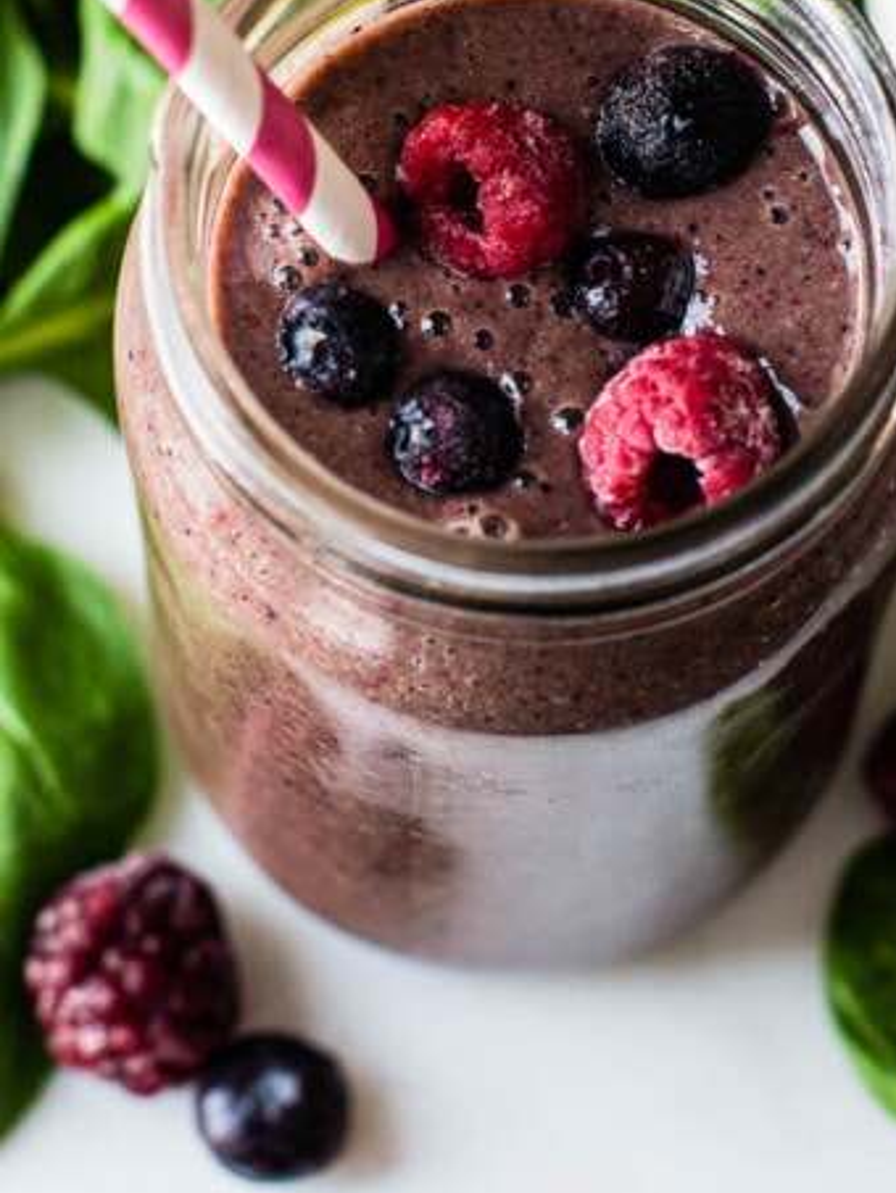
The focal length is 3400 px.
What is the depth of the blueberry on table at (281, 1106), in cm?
45.4
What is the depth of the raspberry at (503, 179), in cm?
38.6
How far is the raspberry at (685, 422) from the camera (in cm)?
37.2
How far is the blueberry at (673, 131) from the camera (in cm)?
39.0
